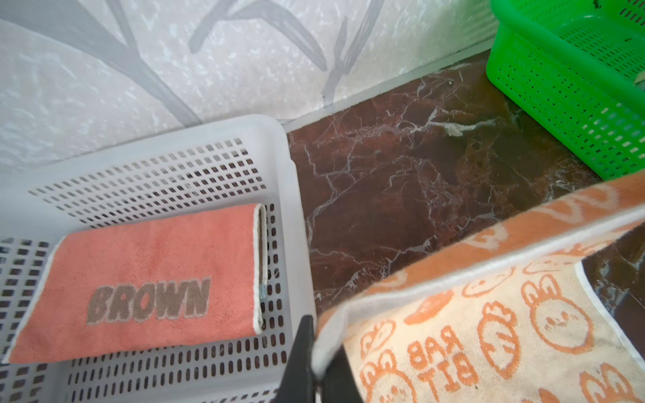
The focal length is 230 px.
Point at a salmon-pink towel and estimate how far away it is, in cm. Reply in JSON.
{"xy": [160, 283], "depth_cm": 26.3}
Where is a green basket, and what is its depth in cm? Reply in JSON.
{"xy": [567, 59], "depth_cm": 20.7}
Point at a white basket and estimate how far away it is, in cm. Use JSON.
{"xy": [222, 164], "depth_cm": 26.0}
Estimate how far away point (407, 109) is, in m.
0.332
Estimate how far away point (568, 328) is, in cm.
21.1
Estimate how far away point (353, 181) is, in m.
0.302
